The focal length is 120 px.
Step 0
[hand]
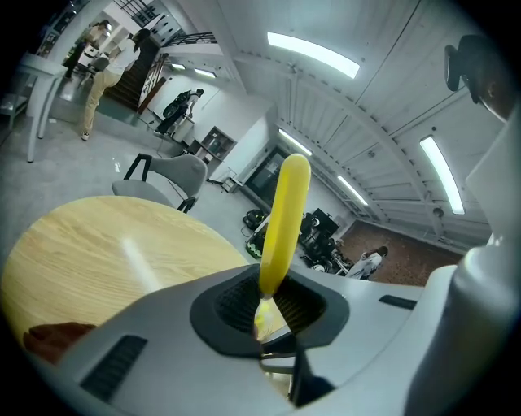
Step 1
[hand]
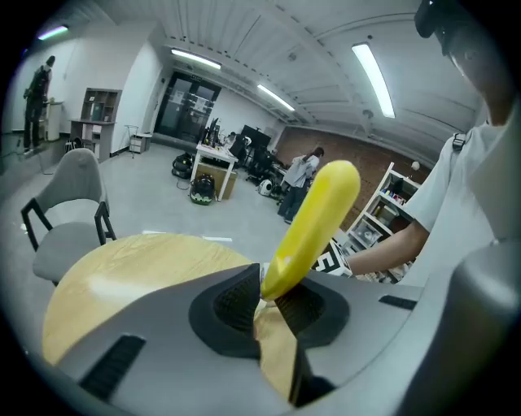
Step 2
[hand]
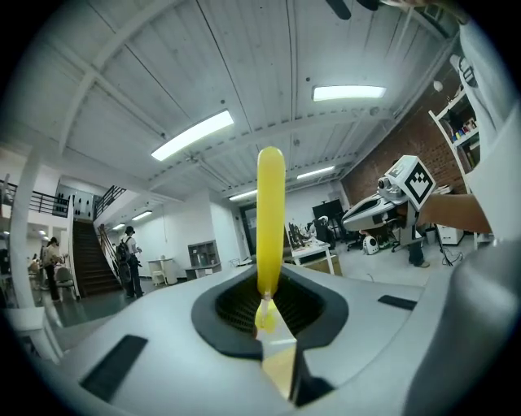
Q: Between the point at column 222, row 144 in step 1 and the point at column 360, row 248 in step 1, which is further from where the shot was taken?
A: The point at column 222, row 144 in step 1
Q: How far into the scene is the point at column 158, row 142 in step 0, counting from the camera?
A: 2.11 m
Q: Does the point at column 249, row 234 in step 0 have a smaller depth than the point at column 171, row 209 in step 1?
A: No
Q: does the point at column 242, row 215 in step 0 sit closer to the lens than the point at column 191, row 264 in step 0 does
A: No
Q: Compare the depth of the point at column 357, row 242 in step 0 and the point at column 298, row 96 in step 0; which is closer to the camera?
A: The point at column 298, row 96 in step 0
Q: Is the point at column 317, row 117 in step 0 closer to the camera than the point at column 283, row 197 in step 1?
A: Yes
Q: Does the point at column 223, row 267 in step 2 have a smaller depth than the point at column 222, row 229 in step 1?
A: No
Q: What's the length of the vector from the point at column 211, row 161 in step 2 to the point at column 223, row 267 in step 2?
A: 2.69 m
